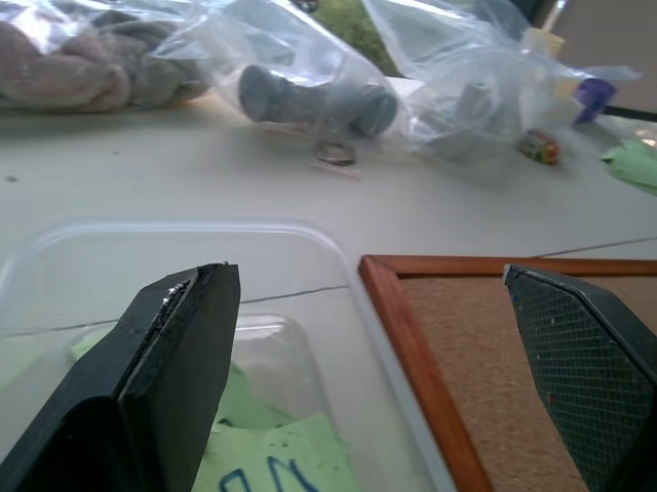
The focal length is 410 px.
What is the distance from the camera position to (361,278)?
27.3 centimetres

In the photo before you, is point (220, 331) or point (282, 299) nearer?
point (220, 331)

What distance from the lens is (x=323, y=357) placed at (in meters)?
0.22

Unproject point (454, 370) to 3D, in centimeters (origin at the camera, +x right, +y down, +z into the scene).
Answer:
(7.2, 6.8, 22.9)

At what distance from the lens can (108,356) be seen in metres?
0.06

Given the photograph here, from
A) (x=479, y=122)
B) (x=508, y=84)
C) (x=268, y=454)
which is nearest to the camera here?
(x=268, y=454)

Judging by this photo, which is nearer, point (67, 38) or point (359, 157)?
point (67, 38)

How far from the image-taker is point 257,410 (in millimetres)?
182

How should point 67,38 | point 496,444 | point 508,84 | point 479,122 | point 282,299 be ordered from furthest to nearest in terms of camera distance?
point 479,122 > point 508,84 > point 67,38 > point 282,299 > point 496,444

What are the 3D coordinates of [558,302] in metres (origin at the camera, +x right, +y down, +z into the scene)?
(0.046, 0.010, 0.079)

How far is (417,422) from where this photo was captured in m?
0.20

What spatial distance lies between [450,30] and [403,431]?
1.228 feet

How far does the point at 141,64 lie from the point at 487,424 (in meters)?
0.38

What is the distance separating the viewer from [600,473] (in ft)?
0.22

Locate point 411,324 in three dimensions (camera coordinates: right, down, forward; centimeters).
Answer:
(5.1, 4.6, 24.7)

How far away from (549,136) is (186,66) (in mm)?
440

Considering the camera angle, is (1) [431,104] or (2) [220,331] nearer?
(2) [220,331]

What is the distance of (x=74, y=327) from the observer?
19.8 cm

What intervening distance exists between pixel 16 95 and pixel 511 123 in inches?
16.38

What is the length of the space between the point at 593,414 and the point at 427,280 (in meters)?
0.22

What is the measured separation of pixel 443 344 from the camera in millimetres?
241

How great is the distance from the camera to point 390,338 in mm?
240

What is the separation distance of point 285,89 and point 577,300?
0.32m
